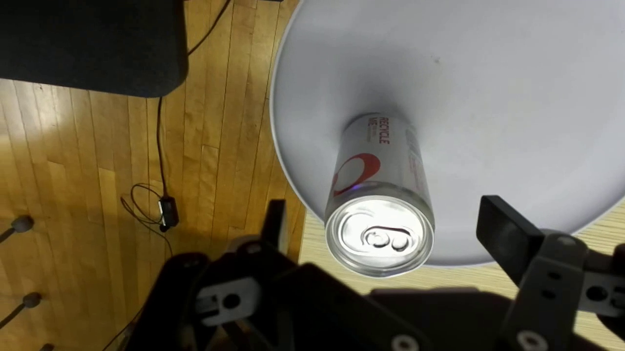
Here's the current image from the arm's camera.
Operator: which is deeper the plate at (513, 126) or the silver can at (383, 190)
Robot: That would be the plate.
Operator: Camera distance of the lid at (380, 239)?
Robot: That's 0.181 m.
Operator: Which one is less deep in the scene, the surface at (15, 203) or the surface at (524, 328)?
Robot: The surface at (524, 328) sits closer.
